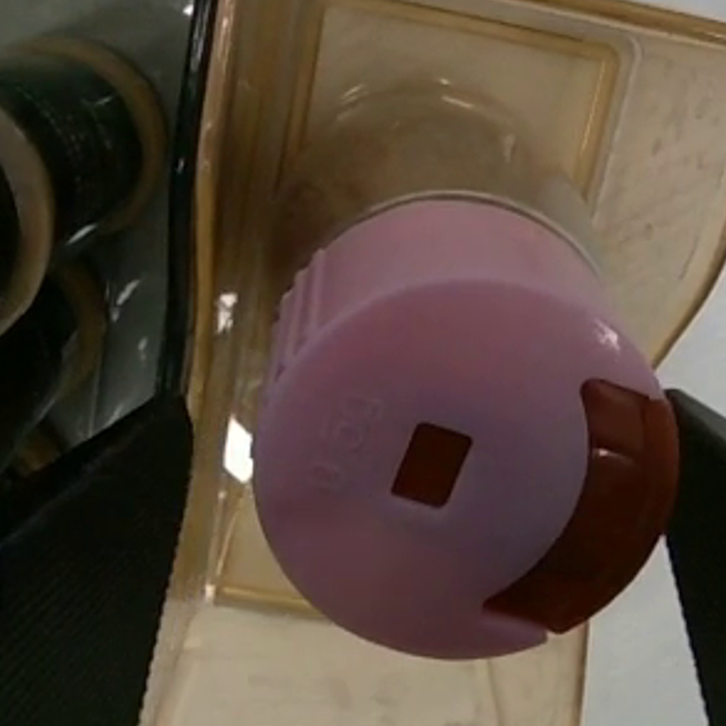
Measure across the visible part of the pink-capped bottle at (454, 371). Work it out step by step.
Actual size: about 4.0 cm
Endpoints: (268, 371), (652, 371)
Size in the image = 652 - 268 = 384 px
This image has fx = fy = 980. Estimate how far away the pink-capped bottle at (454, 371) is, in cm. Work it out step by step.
Distance from the camera = focal length * actual size / size in the image = 980 * 4.0 / 384 = 10.2 cm
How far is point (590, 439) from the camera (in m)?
0.103
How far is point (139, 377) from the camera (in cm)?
21.7
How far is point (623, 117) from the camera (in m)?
0.199
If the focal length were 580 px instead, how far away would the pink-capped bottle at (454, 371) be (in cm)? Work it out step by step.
Distance from the camera = focal length * actual size / size in the image = 580 * 4.0 / 384 = 6.0 cm
